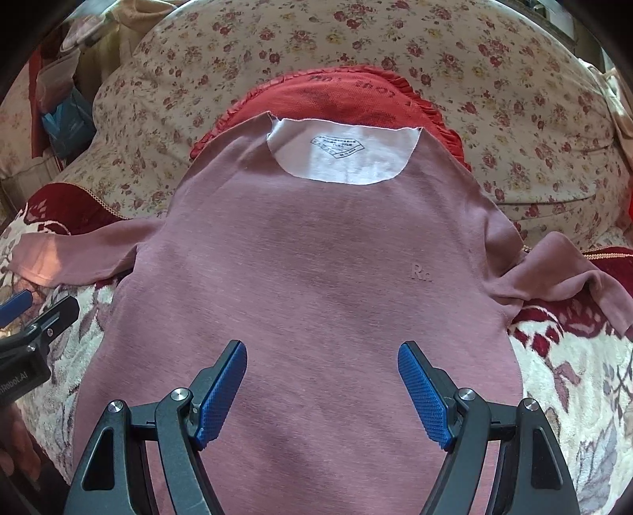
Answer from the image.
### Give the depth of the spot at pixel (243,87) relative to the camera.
That's 32 centimeters.

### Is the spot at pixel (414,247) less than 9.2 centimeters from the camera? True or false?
false

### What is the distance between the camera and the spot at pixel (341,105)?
About 23 centimeters from the camera.

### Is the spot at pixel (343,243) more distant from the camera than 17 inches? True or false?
false

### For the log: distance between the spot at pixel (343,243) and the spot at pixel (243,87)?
That's roughly 36 centimeters.

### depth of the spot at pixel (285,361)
It's roughly 16 centimeters from the lens.

